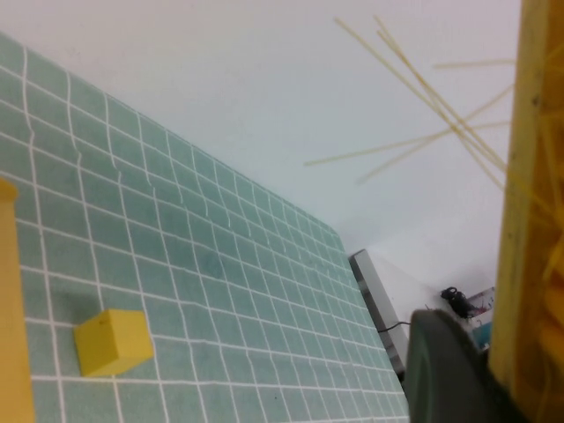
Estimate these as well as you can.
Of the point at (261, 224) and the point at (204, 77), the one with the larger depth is the point at (261, 224).
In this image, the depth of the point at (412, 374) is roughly 4 inches.
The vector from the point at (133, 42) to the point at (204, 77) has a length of 5 inches.
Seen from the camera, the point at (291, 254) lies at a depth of 41 inches.
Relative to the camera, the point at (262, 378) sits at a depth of 27 inches.
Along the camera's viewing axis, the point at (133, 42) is 24 inches out.
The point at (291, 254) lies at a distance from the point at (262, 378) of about 15 inches.
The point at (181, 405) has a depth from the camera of 20 inches.
